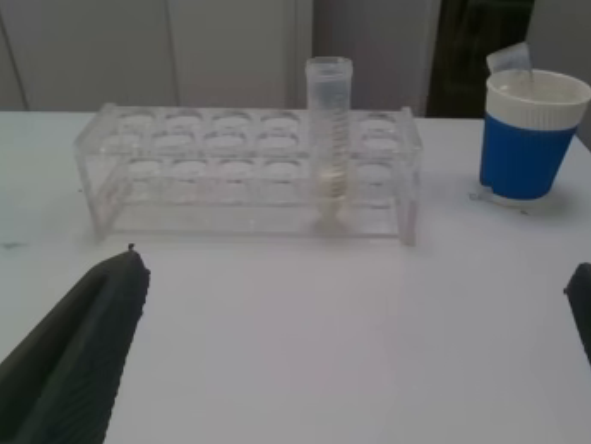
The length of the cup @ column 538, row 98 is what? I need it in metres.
Maybe 0.101 meters.

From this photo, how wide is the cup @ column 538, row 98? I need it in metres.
Probably around 0.064 meters.

